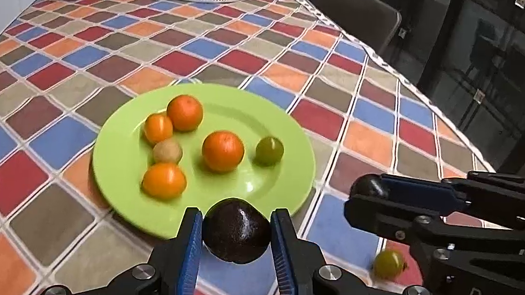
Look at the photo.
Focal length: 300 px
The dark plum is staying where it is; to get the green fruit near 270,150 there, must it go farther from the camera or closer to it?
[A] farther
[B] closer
[B] closer
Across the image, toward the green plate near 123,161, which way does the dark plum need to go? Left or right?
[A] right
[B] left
[B] left
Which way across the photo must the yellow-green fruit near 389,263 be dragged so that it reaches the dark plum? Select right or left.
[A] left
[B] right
[A] left
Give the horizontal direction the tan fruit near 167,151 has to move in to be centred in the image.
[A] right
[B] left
[A] right
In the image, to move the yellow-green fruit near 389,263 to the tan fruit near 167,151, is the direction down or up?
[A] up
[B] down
[A] up
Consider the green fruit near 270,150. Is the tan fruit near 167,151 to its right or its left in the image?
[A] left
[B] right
[A] left
